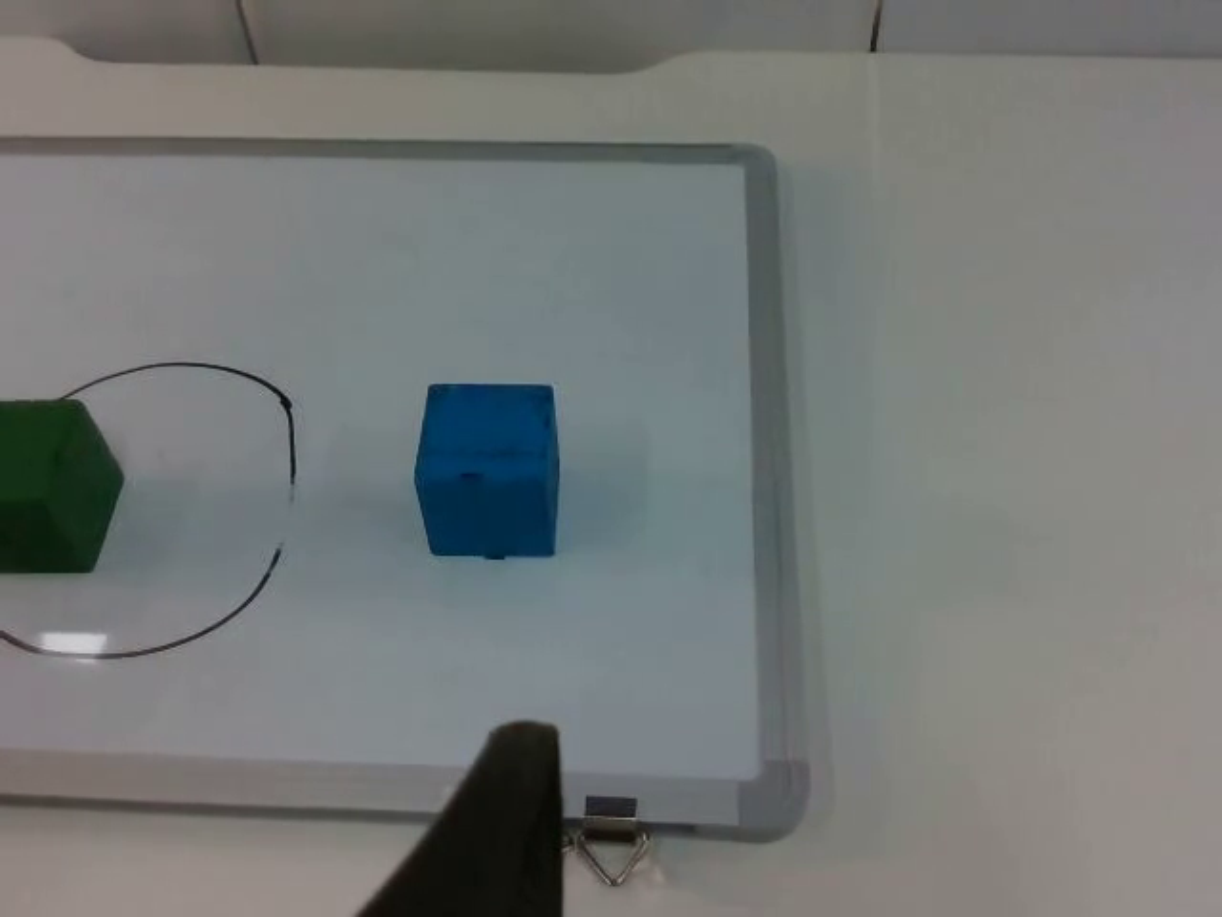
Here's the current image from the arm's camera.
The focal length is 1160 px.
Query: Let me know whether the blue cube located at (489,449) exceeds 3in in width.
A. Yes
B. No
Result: B. No
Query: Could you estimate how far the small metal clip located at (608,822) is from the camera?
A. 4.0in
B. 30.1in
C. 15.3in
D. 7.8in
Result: C. 15.3in
